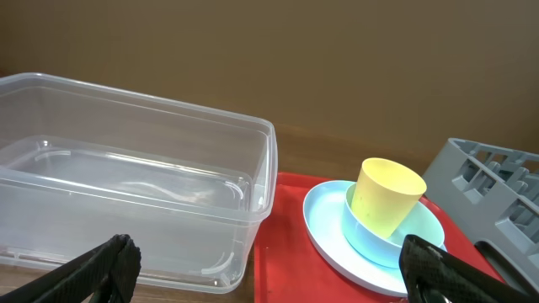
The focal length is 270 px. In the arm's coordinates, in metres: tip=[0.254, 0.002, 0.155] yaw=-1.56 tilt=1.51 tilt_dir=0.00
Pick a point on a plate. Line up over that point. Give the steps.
Plate: at (328, 227)
Going straight down, the gripper lands: below the picture
Gap right in the picture ≈ 0.114 m
Gap up in the picture ≈ 0.193 m
Picture right, in the arm's axes = (cos(yaw), sin(yaw)) = (cos(-1.56), sin(-1.56)) = (0.011, -1.000)
Picture up, in the arm's axes = (-sin(yaw), cos(yaw)) = (1.000, 0.011)
Move = gap right × picture right + gap up × picture up = 0.114 × (0.011, -1.000) + 0.193 × (1.000, 0.011) = (0.194, -0.112) m
Target = tip + move = (0.254, 0.002) + (0.194, -0.112) = (0.448, -0.110) m
Distance to move = √(0.194² + (-0.112)²) = 0.224 m
Lined up before the move (within 0.02 m)? 0.224 ≥ 0.02, so no
